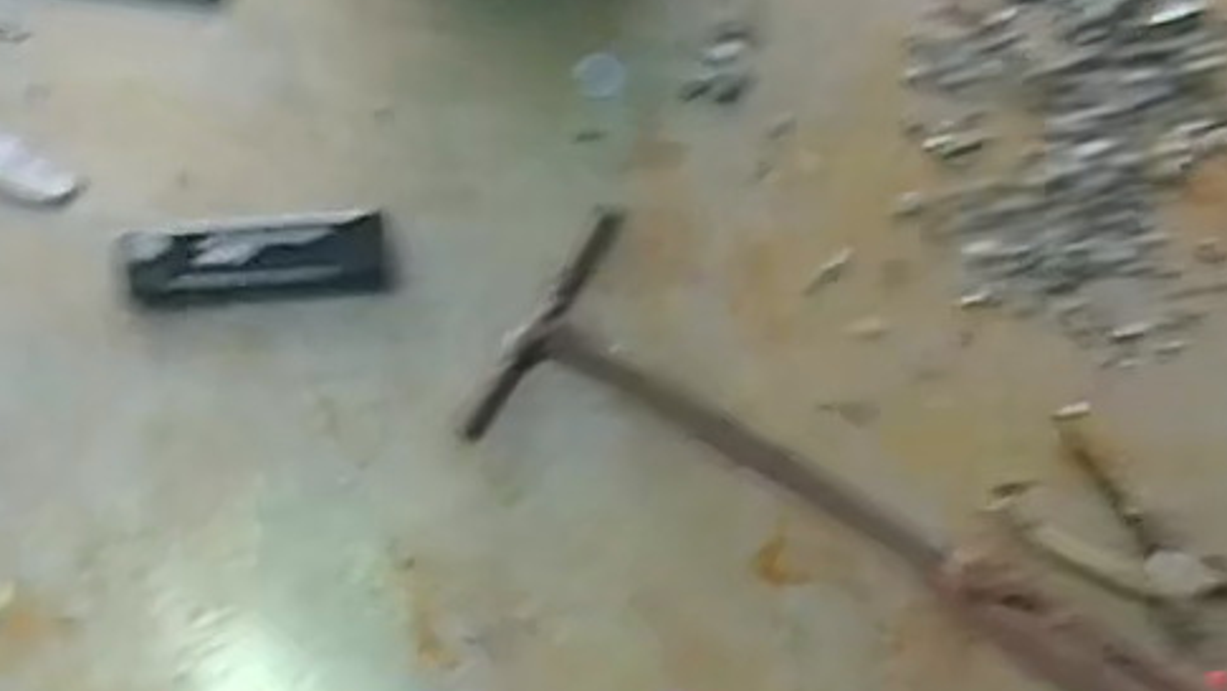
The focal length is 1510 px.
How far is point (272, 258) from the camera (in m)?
0.432
